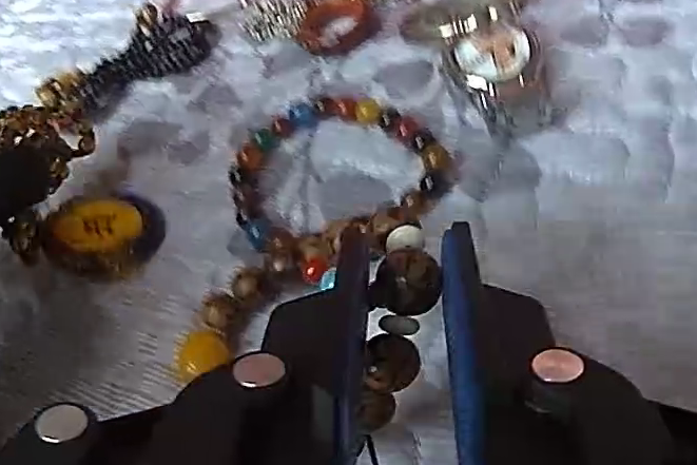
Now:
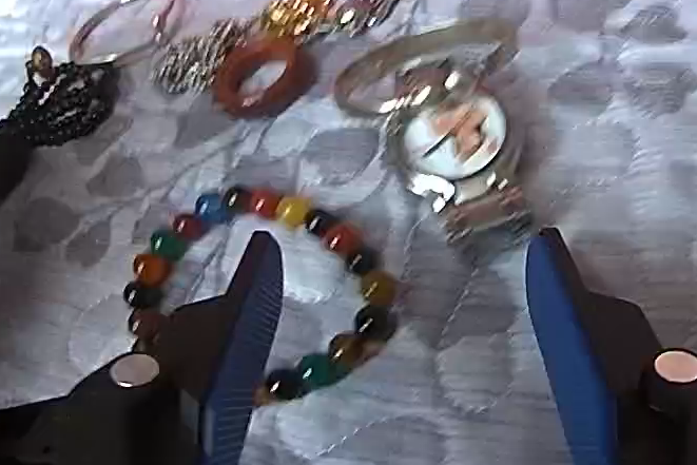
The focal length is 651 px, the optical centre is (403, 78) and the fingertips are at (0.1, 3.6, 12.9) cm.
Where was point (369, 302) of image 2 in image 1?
[429, 170]
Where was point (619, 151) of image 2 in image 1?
[613, 70]
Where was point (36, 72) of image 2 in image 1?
[143, 22]
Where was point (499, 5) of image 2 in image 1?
out of view
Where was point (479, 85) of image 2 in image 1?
[512, 21]
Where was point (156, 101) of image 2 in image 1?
[245, 47]
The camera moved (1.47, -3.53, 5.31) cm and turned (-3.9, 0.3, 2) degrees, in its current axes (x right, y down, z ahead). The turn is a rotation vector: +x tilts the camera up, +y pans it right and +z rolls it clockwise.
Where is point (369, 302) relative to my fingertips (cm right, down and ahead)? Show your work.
In image 1: (429, 170)
Lens distortion: small
With the camera's turn undone = (429, 170) rotated by (3.9, -0.3, -2) degrees = (428, 124)
Disparity in y = 124 − 302 = -178 px
Pixels from centre = 124 − 78 = 46 px
Depth = (focal length × move down − pixels from centre × move ahead) / disparity = (651 × (-3.53) − 46 × 5.31) / (-178) = (-2298.03 − 244.26) / (-178) = -2542.29 / (-178) = 14.3 cm
Right of the camera ≈ -0.8 cm
Down from the camera ≈ 5.1 cm
From the fingertips = (right, down, depth) − fingertips = (-0.8, 5.1, 14.3) − (0.1, 3.6, 12.9) = (-0.9, 1.5, 1.4) cm
Between the fingers? maybe
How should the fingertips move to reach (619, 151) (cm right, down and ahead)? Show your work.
In image 1: (613, 70)
Lens distortion: small
With the camera's turn undone = (613, 70) rotated by (3.9, -0.3, -2) degrees = (609, 18)
Disparity in y = 18 − 151 = -133 px
Pixels from centre = 18 − 78 = -60 px
Depth = (focal length × move down − pixels from centre × move ahead) / disparity = (651 × (-3.53) − (-60) × 5.31) / (-133) = (-2298.03 − (-318.6)) / (-133) = -1979.43 / (-133) = 14.9 cm
Right of the camera ≈ 5.2 cm
Down from the camera ≈ 1.7 cm
From the fingertips = (right, down, depth) − fingertips = (5.2, 1.7, 14.9) − (0.1, 3.6, 12.9) = (5.1, -1.9, 2.0) cm
Between the fingers? no
